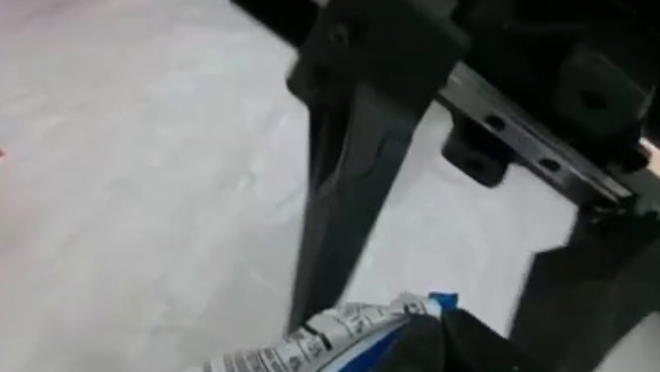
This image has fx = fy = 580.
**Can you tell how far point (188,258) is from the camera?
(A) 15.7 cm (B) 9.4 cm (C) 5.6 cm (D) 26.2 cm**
D

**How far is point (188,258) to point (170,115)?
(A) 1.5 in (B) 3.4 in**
B

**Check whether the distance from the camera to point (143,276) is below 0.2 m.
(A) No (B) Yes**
A

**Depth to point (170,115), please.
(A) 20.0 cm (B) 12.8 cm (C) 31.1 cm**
C

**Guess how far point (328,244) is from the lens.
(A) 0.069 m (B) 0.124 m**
B

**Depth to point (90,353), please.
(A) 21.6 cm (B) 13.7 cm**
A

